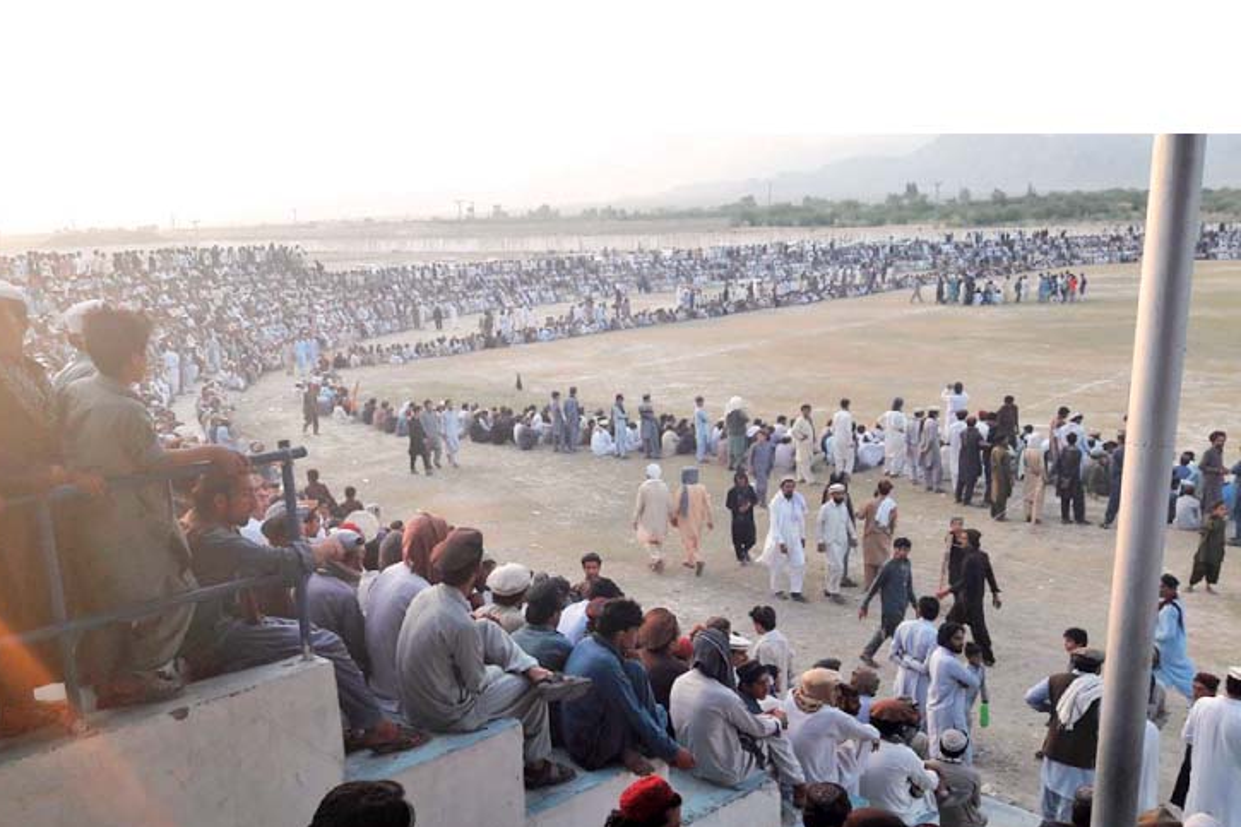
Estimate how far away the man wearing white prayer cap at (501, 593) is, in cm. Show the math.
Edges: (523, 564), (504, 630)
Actual span: about 27.6 cm
Apparent span = sqrt((523 - 504)^2 + (630 - 564)^2) = 69 px
Focal length: about 1120 px
Depth = focal length * actual span / apparent span = 1120 * 27.6 / 69 = 448.0 cm
